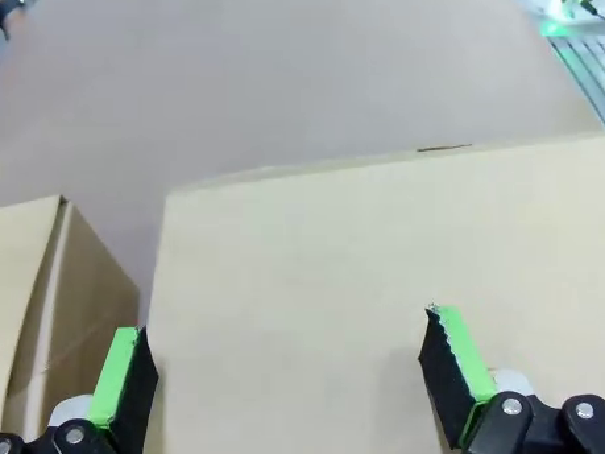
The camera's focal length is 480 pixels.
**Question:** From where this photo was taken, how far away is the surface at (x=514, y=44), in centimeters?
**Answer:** Roughly 37.3 cm.

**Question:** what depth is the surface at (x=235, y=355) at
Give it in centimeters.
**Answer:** Roughly 15.4 cm.

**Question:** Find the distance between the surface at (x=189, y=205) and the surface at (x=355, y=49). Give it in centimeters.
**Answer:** Roughly 25.7 cm.

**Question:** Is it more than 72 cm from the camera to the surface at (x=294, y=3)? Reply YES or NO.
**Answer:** NO.

